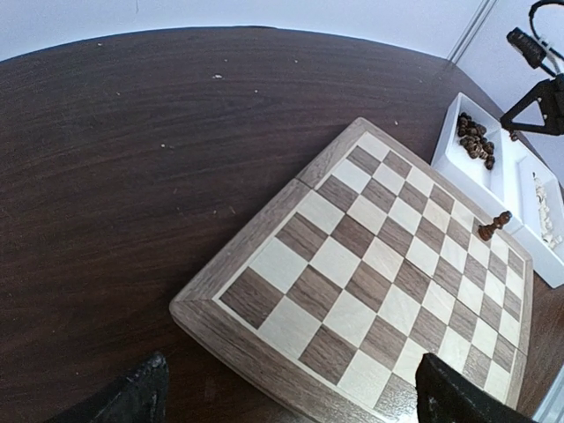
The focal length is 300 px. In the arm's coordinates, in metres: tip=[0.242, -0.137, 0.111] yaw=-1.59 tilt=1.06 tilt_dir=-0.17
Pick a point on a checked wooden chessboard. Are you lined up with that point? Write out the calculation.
Checked wooden chessboard: pixel (365, 270)
Where the gripper would land if it went straight down: (259, 385)
Error right in the picture ~ 0.074 m
Error up in the picture ~ 0.082 m
Picture right, in the arm's axes = (cos(yaw), sin(yaw)) = (cos(-1.59), sin(-1.59)) = (-0.019, -1.000)
Picture up, in the arm's axes = (-sin(yaw), cos(yaw)) = (1.000, -0.019)
Move = error right * picture right + error up * picture up = 0.074 * (-0.019, -1.000) + 0.082 * (1.000, -0.019) = (0.081, -0.076) m
Target = tip + move = (0.242, -0.137) + (0.081, -0.076) = (0.323, -0.213) m
Distance to move = sqrt(0.081**2 + (-0.076)**2) = 0.111 m
Lined up (within 0.02 m)? 0.111 >= 0.02, so no
